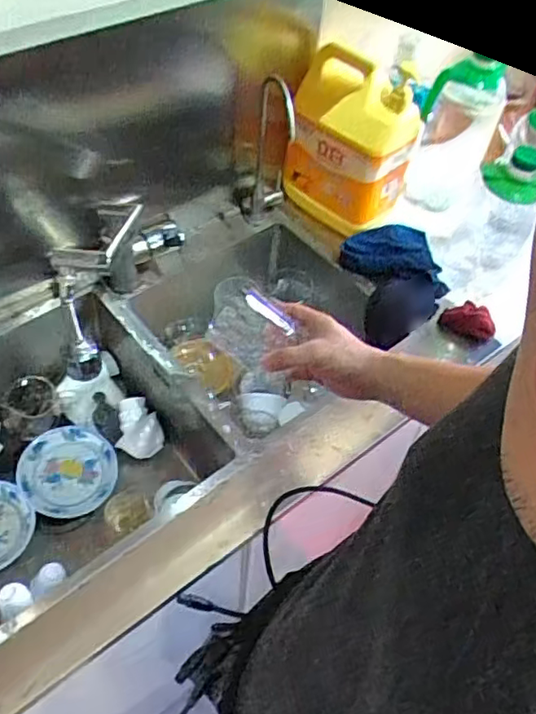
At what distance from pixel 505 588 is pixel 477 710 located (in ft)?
0.142

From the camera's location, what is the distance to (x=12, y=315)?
1.006 m

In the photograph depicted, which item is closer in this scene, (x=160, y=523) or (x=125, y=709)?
(x=160, y=523)

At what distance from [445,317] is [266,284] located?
325 millimetres

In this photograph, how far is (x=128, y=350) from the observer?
3.704 feet

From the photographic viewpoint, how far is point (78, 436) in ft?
3.429

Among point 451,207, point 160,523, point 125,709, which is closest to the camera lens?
point 160,523

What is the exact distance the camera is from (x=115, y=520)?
978 mm

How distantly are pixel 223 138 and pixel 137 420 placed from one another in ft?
1.702

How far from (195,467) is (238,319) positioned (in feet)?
0.877

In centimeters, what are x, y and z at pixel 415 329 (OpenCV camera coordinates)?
(24.3, -4.5, 101.3)

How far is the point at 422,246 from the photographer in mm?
1057

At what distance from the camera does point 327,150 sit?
100.7 cm

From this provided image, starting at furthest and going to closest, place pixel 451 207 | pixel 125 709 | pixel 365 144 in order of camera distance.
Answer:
pixel 451 207 → pixel 125 709 → pixel 365 144

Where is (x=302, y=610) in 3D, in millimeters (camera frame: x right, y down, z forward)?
(24, 172, 420)

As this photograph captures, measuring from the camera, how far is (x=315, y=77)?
3.315ft

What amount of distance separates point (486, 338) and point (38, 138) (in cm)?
89.2

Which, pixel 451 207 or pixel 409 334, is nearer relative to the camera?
pixel 409 334

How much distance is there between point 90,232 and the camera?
3.367 feet

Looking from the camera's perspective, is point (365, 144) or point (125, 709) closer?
point (365, 144)

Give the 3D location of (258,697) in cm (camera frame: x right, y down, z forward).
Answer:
(-0.7, 24.6, 44.8)

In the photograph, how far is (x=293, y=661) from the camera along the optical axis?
0.399m

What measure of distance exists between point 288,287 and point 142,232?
29.6cm
